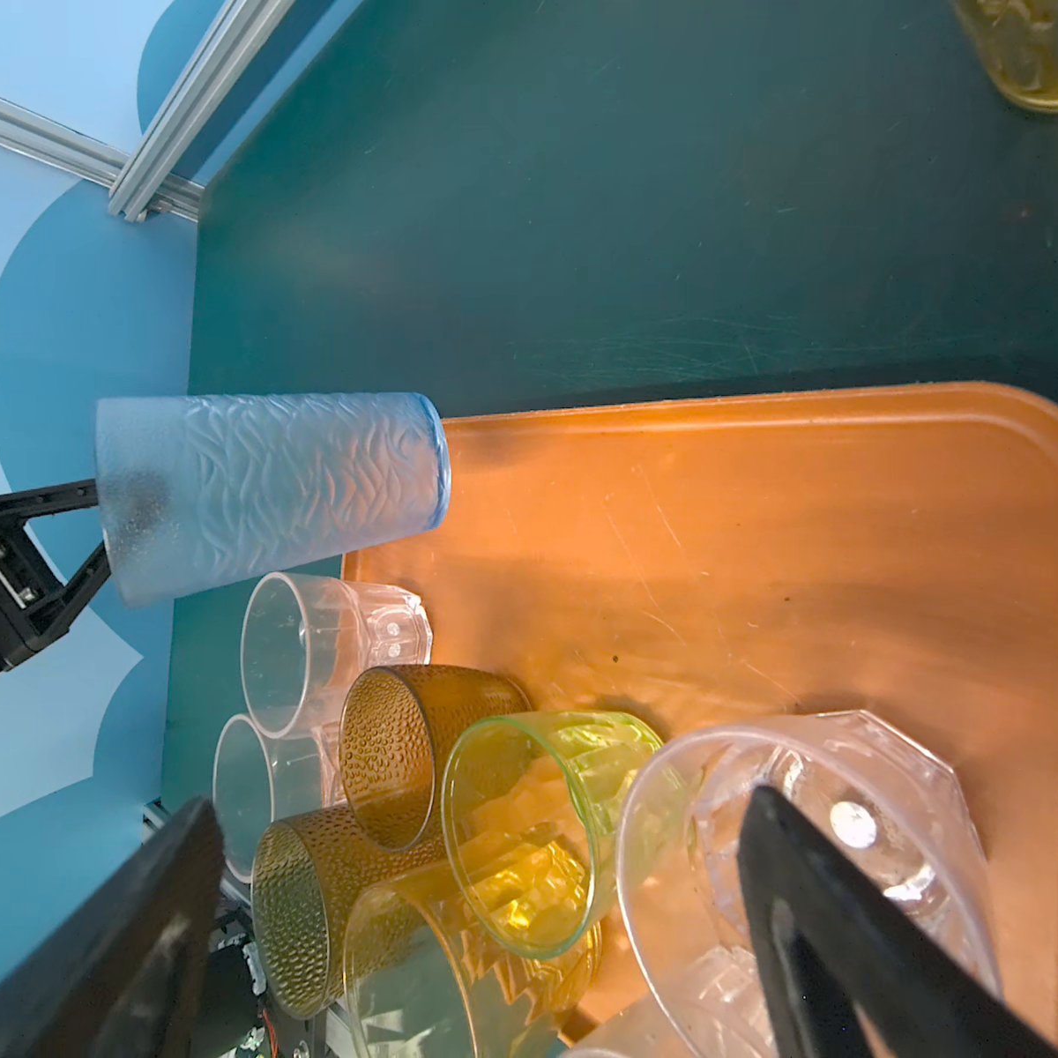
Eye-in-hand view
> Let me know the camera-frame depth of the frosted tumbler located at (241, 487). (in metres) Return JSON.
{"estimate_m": 0.246}
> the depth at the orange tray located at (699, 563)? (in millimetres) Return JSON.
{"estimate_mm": 253}
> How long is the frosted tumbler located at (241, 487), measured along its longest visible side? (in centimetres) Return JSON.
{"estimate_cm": 14.9}
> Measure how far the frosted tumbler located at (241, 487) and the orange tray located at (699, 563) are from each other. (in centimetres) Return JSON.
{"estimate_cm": 19.5}
